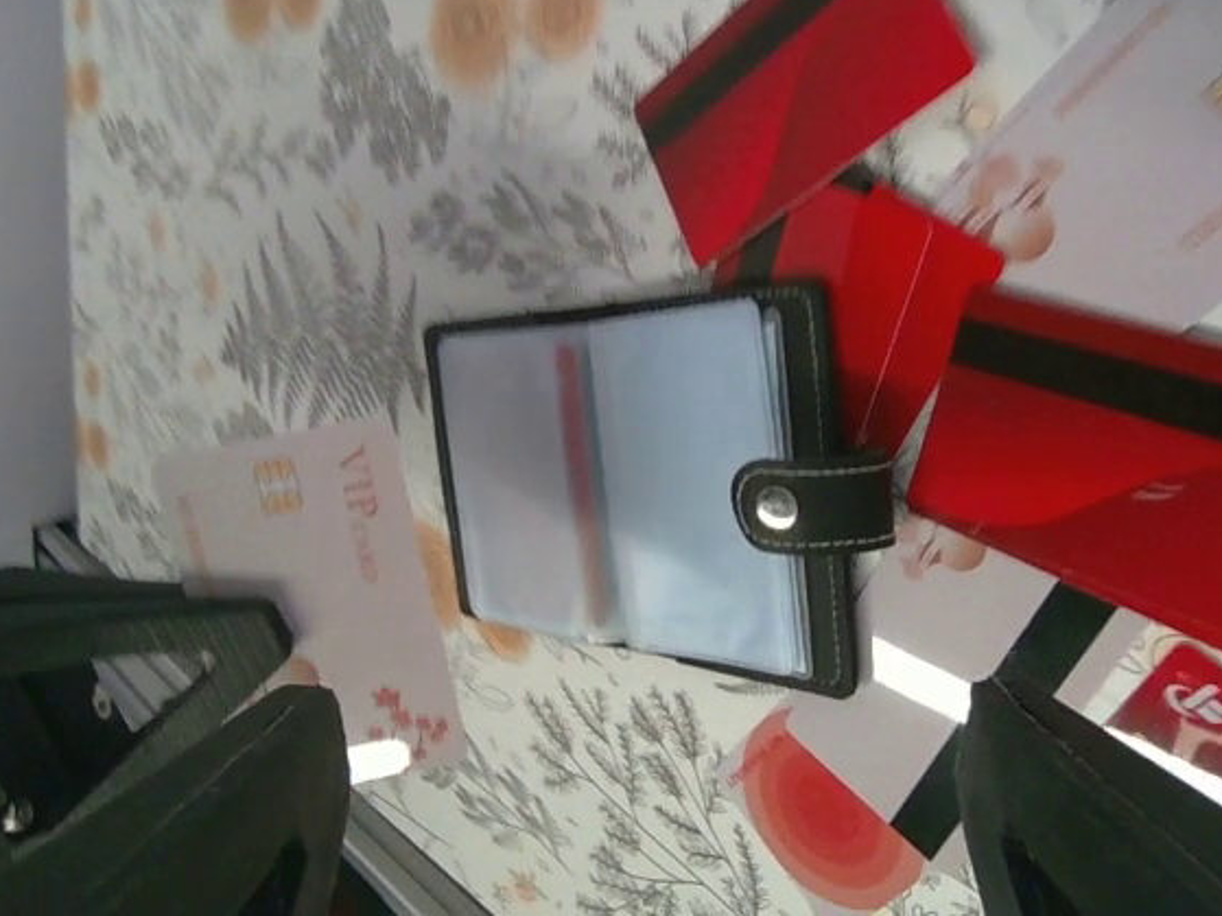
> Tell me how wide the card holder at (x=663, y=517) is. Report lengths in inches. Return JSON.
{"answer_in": 3.9}
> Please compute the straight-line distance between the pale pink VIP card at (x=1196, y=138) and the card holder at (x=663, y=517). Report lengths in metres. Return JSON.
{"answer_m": 0.154}
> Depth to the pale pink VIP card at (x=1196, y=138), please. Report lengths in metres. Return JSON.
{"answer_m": 0.175}
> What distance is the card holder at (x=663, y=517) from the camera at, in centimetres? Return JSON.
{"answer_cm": 26.1}
